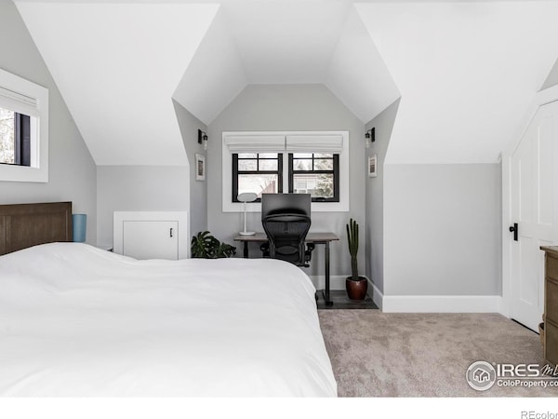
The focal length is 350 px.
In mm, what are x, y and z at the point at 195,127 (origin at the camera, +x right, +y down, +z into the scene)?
(-967, -958, 4050)

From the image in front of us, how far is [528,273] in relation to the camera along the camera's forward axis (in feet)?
10.6

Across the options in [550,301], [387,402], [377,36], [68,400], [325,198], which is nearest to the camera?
[387,402]

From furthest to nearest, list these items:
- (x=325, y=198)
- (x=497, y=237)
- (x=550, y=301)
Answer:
(x=325, y=198) > (x=497, y=237) > (x=550, y=301)

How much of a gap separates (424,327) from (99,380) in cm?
300

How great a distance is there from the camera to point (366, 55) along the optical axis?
3.13 m

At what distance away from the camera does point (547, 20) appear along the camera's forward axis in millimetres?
2655

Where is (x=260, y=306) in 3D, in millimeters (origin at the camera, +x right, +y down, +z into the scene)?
(-81, 433, 1550)

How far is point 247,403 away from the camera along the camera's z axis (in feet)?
2.48

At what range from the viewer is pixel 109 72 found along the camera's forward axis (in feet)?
9.85

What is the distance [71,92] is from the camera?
3096 millimetres

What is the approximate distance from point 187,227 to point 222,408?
3.05 meters

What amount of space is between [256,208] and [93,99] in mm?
2250

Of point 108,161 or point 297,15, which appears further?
point 108,161

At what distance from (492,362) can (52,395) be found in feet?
9.02

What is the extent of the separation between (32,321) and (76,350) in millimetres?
455

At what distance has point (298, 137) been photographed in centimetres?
451

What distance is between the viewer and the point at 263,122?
15.0 feet

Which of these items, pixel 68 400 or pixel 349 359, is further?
pixel 349 359

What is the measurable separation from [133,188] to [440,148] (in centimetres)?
326

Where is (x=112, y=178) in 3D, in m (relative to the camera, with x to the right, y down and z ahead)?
(-1.78, -0.33, 3.72)

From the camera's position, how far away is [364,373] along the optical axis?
2367 millimetres

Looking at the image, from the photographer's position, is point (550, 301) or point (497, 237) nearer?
point (550, 301)
